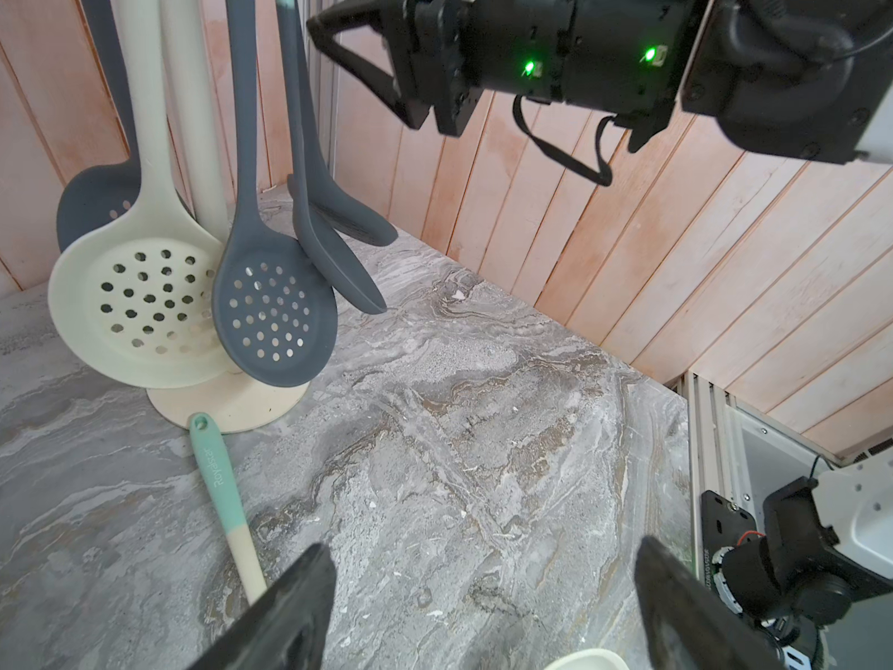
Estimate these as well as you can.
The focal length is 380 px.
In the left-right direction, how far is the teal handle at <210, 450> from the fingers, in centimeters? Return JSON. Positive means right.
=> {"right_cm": -22.5}
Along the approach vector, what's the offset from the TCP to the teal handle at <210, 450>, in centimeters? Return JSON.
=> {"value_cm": 17.5}
